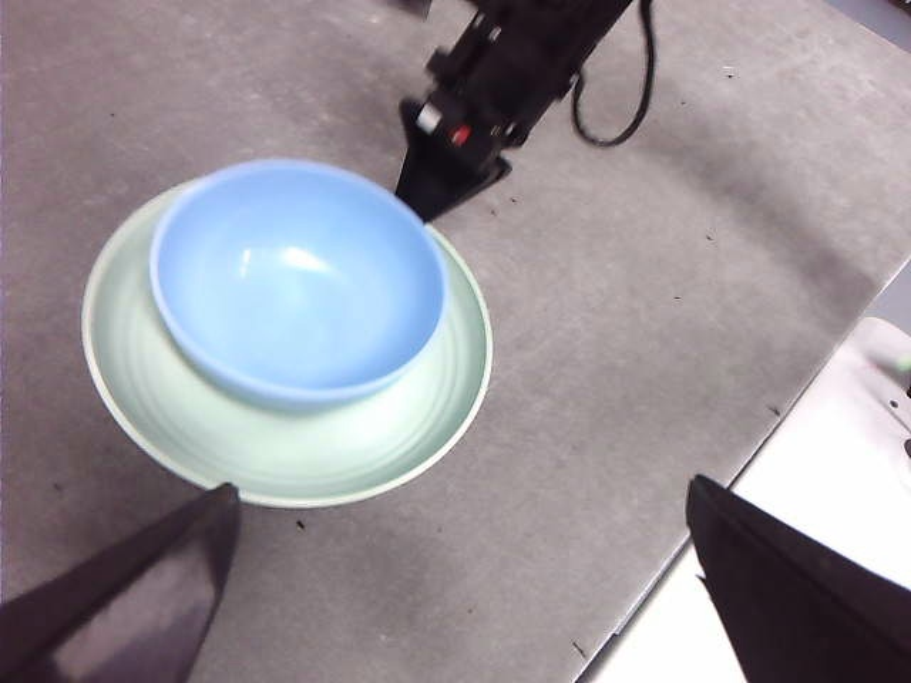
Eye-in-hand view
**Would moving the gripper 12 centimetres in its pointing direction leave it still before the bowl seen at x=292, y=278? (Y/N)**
Y

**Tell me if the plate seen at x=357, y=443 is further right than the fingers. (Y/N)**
N

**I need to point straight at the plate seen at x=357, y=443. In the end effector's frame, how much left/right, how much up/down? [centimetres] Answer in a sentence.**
Aligning the claw with the plate seen at x=357, y=443 in the tool frame takes 5.1 centimetres left and 7.8 centimetres down.

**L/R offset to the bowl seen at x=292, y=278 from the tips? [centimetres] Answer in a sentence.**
In the left-right direction, the bowl seen at x=292, y=278 is displaced from the claw by 8.8 centimetres left.

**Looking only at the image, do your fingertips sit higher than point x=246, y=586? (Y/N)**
Y.

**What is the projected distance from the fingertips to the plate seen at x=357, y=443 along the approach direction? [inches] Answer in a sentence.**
Projected onto the approach axis, the distance from the fingertips to the plate seen at x=357, y=443 comes to 6.3 inches.

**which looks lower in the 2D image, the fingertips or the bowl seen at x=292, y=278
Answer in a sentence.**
The fingertips are lower in the 2D image.

